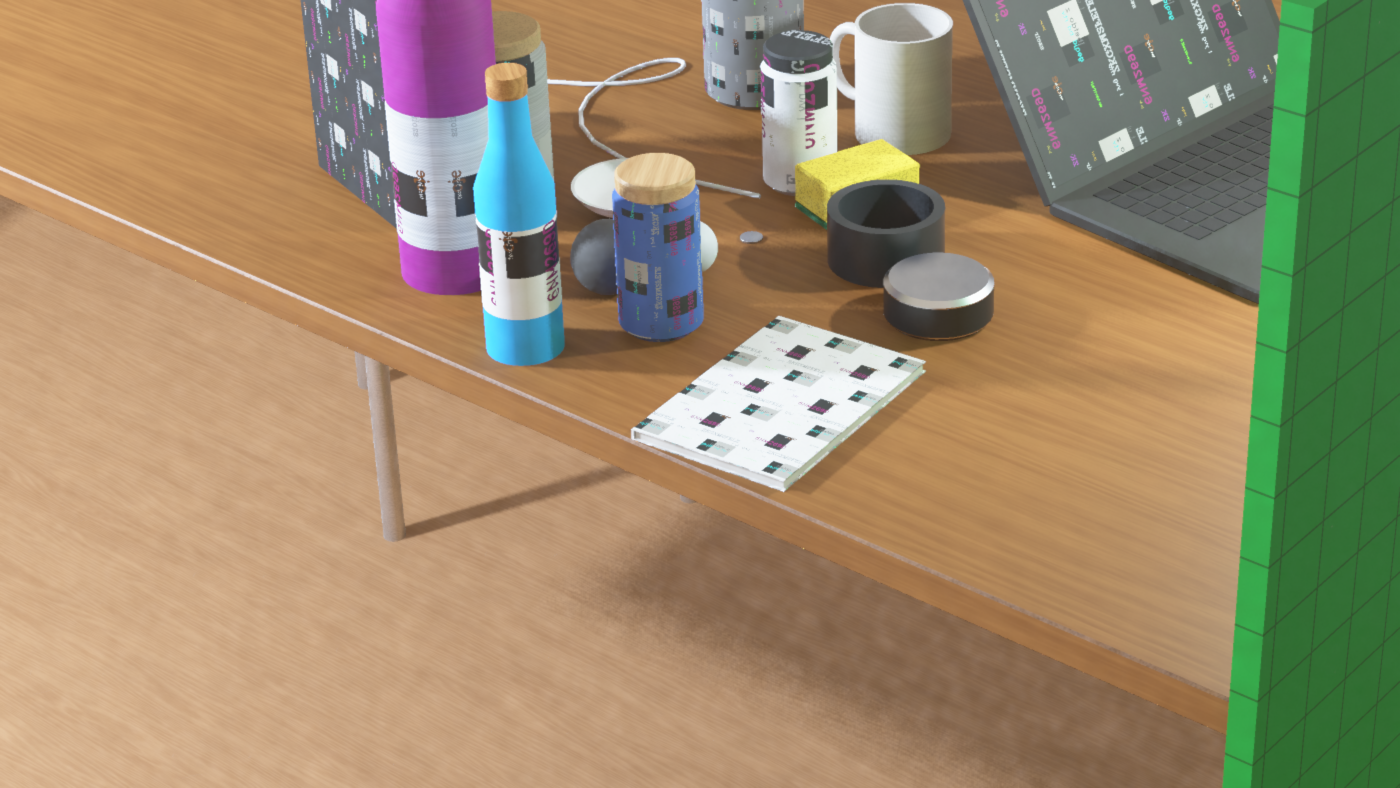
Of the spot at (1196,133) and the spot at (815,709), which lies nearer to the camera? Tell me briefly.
The spot at (1196,133) is nearer.
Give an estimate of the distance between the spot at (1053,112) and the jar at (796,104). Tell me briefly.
~0.7 feet
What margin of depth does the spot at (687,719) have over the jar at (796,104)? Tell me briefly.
About 3.2 feet.
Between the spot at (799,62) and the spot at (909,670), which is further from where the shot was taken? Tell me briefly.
It's the spot at (909,670).
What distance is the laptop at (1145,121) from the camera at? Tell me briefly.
Roughly 8.2 feet.
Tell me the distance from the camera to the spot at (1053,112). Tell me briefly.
About 8.0 feet from the camera.
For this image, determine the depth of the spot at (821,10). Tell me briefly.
I'd estimate 9.1 feet.
